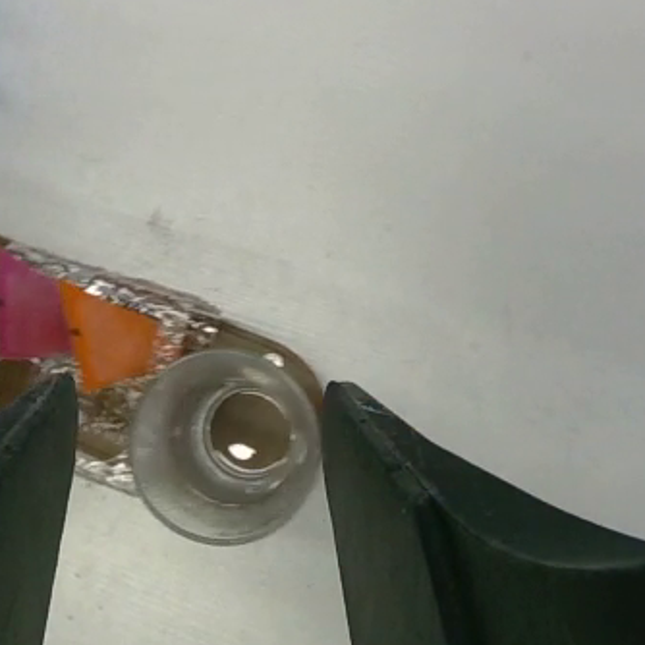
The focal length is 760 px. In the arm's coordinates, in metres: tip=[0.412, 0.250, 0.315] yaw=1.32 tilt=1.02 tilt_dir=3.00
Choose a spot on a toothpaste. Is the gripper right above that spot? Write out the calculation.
Toothpaste: at (111, 340)
Going straight down, the gripper lands at: (277, 404)
Offset right in the image ≈ -0.065 m
Offset up in the image ≈ 0.026 m
Image right, in the arm's axes = (cos(yaw), sin(yaw)) = (cos(1.32), sin(1.32)) = (0.248, 0.969)
Image up, in the arm's axes = (-sin(yaw), cos(yaw)) = (-0.969, 0.248)
Move = offset right · image right + offset up · image up = -0.065 · (0.248, 0.969) + 0.026 · (-0.969, 0.248) = (-0.041, -0.057) m
New position = tip + move = (0.412, 0.250) + (-0.041, -0.057) = (0.371, 0.193) m
Distance to move = √((-0.041)² + (-0.057)²) = 0.070 m
Lined up (within 0.02 m)? 0.070 ≥ 0.02, so no
